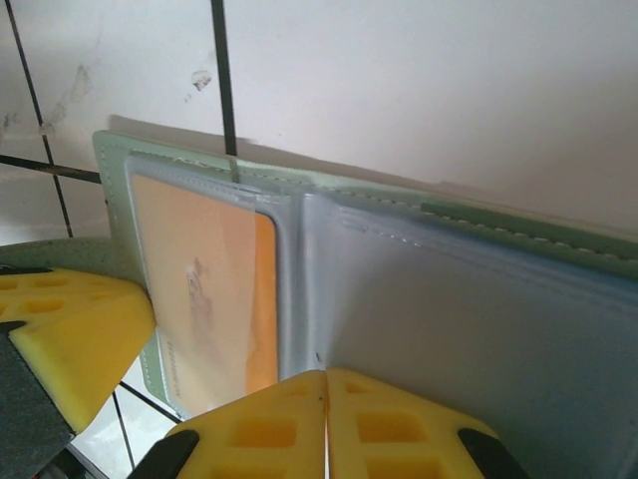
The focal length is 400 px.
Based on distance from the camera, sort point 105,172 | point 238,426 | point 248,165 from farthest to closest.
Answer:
point 105,172
point 248,165
point 238,426

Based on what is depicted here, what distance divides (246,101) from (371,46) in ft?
0.105

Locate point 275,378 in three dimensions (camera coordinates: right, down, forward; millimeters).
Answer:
(-11, 33, 97)

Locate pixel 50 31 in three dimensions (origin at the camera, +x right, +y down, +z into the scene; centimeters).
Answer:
(-8.4, -6.7, 12.3)

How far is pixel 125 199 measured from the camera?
115 mm

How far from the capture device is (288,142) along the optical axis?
85mm

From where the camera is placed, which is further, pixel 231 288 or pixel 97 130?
pixel 97 130

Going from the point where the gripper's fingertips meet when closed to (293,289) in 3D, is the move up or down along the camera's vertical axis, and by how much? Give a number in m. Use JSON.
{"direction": "up", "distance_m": 0.025}

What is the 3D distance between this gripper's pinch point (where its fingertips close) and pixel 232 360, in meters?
0.028

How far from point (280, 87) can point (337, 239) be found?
3.4 cm

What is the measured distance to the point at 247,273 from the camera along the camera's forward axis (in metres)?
0.091

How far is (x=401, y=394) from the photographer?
75mm

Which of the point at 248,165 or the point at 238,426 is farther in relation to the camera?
the point at 248,165

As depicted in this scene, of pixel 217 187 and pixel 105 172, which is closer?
pixel 217 187

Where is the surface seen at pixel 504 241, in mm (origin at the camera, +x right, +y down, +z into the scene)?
(29, 0, 60)

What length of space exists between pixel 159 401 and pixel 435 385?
5.37 inches

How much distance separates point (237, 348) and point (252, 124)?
0.056m

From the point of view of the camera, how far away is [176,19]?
0.092 meters

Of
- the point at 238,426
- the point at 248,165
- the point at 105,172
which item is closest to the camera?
the point at 238,426

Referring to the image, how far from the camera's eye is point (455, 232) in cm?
6.4

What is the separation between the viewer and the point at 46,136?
14.7cm

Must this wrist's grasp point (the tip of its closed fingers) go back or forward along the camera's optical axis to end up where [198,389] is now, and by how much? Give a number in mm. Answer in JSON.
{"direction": "forward", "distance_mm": 31}

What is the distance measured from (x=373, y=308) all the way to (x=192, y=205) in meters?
0.051

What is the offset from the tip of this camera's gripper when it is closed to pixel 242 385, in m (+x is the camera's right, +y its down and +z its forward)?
(-0.023, 0.004, 0.014)

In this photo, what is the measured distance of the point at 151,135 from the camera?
11.1 cm

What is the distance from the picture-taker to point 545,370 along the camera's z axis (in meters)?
0.061
